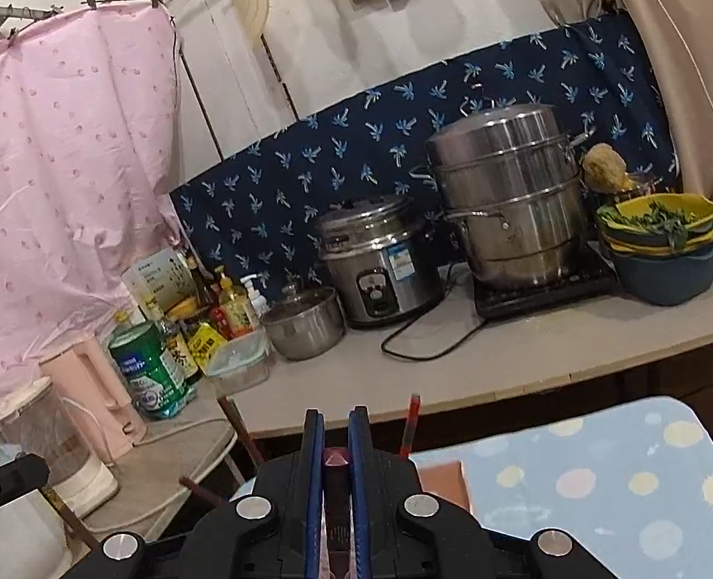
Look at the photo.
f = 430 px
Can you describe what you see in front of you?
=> I see a counter holding a tall steel steamer pot, a rice cooker, a lidded pot, and a group of bottles and packets. Leafy greens sit in a yellow basket on the right, and a pink curtain hangs on the left. A pale blue cloth with spots covers a surface in the foreground, near my gripper.
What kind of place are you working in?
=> A home kitchen area
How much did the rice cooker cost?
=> I can't tell its price from a photo.
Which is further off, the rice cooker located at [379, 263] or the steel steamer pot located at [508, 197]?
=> rice cooker
